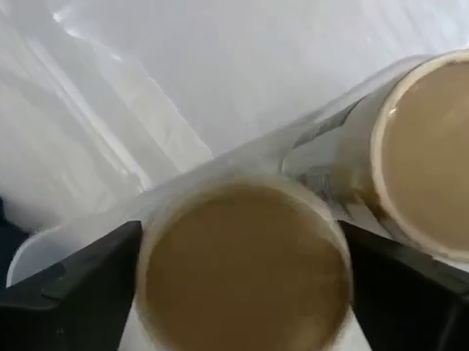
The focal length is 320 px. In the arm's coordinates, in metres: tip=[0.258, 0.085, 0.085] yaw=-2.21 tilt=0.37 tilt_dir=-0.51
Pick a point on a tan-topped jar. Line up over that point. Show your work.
Tan-topped jar: at (244, 267)
Spot straight below the gripper: (239, 233)
Error right in the image ≈ 0.001 m
Error up in the image ≈ -0.006 m
Image right, in the arm's axes = (cos(yaw), sin(yaw)) = (cos(-2.21), sin(-2.21)) = (-0.597, -0.803)
Image up, in the arm's axes = (-sin(yaw), cos(yaw)) = (0.803, -0.597)
Move = error right * image right + error up * image up = 0.001 * (-0.597, -0.803) + (-0.006) * (0.803, -0.597) = (-0.005, 0.003) m
Target = tip + move = (0.258, 0.085) + (-0.005, 0.003) = (0.253, 0.088) m
Length of the move = sqrt((-0.005)^2 + 0.003^2) = 0.006 m
Lined up before moving (within 0.02 m)? 0.006 < 0.02, so yes
